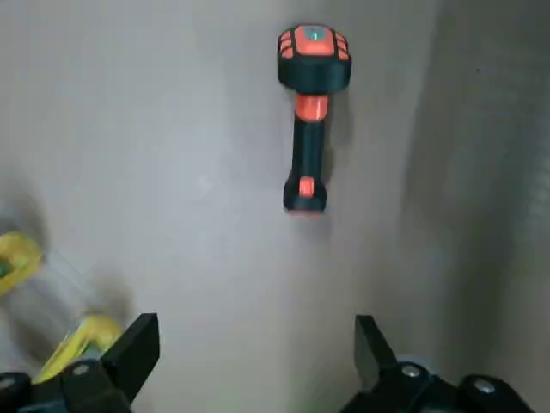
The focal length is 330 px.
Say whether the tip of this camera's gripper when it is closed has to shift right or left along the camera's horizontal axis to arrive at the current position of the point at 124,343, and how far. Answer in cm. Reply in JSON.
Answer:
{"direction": "left", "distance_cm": 4.4}

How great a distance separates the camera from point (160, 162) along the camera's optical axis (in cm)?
41.6

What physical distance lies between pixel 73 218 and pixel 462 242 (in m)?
0.53

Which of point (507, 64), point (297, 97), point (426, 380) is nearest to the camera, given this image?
point (426, 380)

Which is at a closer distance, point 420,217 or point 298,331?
point 420,217

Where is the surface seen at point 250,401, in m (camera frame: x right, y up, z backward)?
(-0.043, -0.317, -0.553)

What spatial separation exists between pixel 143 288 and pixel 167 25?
34.4 cm

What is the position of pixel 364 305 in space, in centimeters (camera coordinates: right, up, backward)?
(12.9, -13.7, -48.6)

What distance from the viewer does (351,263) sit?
1.519 feet

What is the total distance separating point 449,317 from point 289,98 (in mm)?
391

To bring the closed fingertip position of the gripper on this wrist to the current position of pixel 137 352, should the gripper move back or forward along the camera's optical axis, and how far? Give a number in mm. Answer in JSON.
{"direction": "back", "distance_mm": 36}

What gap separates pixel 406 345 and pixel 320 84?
416 mm

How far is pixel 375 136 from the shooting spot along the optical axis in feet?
1.32

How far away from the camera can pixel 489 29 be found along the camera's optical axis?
1.191 ft

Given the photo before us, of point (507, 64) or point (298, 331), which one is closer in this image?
point (507, 64)

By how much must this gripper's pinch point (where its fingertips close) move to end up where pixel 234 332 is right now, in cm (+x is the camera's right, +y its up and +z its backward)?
(-5.6, -13.3, -34.9)

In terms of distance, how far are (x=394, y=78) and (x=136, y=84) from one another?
0.30 m

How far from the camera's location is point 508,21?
1.182 ft

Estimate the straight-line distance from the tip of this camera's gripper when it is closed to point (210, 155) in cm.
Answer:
29.2

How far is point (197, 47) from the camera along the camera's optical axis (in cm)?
37.1

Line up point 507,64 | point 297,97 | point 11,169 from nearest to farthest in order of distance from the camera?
point 297,97, point 507,64, point 11,169

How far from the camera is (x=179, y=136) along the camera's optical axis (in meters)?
0.41

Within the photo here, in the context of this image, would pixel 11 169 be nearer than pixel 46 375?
No

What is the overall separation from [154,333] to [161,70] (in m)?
0.33

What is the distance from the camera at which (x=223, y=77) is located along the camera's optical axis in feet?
1.25

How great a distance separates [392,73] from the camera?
379 millimetres

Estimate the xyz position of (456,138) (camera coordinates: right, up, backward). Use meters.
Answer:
(0.220, 0.088, -0.404)
